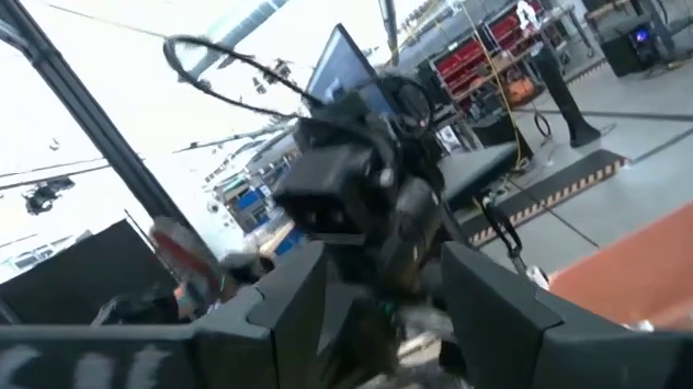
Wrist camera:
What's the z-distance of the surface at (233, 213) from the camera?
3.959 m
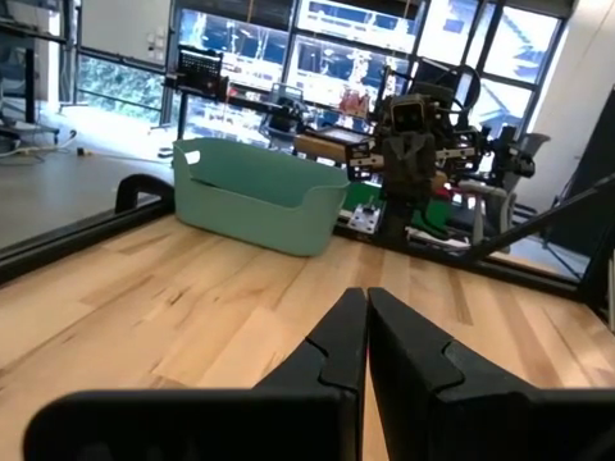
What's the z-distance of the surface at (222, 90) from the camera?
4.494 m
